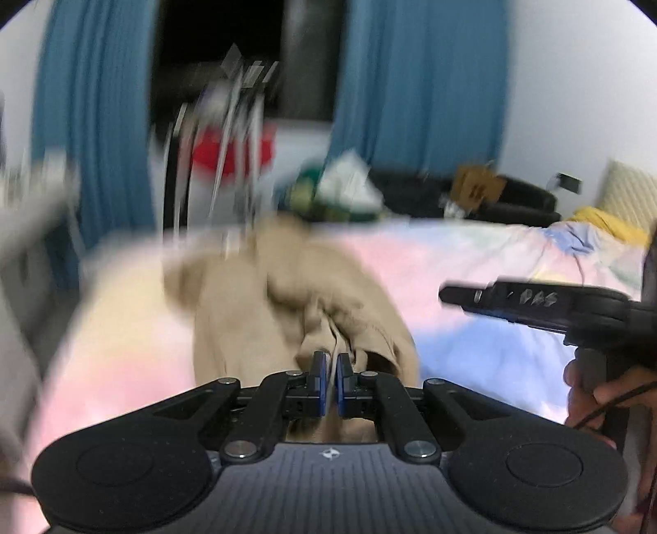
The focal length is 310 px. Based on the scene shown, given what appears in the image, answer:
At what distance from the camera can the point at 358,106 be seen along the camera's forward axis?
1564 millimetres

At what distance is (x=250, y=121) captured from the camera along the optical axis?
1.102 m

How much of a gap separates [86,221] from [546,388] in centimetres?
213.3

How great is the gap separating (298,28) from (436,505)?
2158 millimetres

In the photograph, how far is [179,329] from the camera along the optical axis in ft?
1.321

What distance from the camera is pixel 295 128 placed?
167.7cm

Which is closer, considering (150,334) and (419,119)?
(150,334)

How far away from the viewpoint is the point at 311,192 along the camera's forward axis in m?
1.499

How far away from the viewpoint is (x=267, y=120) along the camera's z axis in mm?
1672

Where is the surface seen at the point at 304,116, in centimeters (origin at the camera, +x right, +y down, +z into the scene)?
(-19.2, -105.1, 175.1)

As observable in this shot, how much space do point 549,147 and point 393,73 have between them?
1.076 metres

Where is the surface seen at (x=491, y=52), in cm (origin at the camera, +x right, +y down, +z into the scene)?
(110.7, -158.3, 144.4)

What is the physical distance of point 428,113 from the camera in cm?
166.3

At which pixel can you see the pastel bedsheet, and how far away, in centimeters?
(472,255), 75.1 centimeters

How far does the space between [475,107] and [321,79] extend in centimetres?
106.3

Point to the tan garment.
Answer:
(287, 304)

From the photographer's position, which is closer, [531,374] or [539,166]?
[531,374]

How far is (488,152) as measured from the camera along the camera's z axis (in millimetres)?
1843

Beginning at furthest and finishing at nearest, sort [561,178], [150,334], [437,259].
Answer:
[561,178] → [437,259] → [150,334]
